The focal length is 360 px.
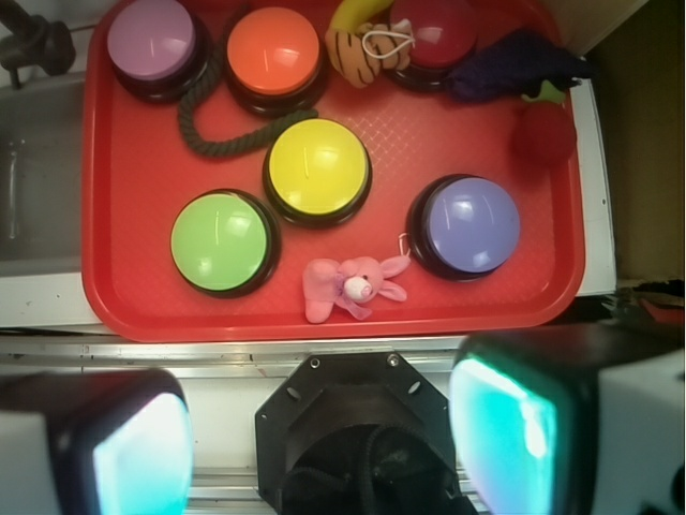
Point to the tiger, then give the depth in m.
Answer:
(359, 52), 0.249 m

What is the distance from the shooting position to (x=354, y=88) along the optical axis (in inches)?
11.74

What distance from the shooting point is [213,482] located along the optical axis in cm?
27.7

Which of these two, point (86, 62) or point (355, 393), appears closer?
point (355, 393)

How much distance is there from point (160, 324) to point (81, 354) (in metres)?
0.075

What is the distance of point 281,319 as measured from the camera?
284 mm

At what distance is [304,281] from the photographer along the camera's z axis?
269 mm

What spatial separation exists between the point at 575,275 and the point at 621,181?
0.109 m

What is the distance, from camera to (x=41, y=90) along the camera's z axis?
0.293 metres

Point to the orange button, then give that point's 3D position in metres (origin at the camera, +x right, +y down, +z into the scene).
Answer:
(276, 55), at (-0.038, -0.159, 0.265)

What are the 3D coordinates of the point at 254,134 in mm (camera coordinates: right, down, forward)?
(-59, -105, 289)

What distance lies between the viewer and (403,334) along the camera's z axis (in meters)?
0.282

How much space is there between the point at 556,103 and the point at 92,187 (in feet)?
1.275

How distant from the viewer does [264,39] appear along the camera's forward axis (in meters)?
0.265

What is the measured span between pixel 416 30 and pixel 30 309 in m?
0.390

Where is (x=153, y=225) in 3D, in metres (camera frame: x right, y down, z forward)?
(-0.143, -0.031, 0.289)

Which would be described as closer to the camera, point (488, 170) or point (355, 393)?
point (355, 393)

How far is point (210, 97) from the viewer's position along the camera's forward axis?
295 millimetres
